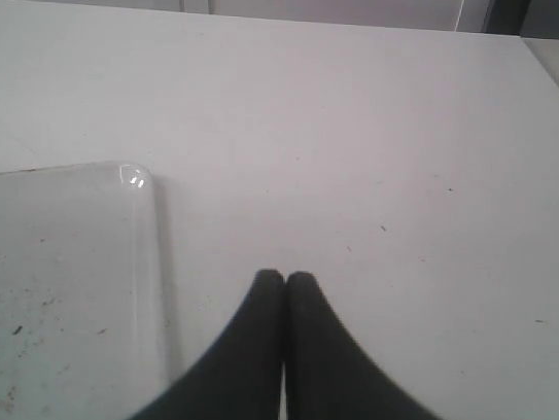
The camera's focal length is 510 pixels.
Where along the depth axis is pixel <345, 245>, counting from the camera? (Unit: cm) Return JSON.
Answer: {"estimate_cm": 35.8}
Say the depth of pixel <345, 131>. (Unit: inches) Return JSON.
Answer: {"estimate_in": 18.7}
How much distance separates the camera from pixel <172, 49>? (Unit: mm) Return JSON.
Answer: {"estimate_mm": 602}
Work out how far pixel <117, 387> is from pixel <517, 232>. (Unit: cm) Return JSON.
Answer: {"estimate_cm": 28.8}
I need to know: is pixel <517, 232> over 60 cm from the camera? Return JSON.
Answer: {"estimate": false}
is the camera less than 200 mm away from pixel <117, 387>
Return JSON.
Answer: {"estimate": false}
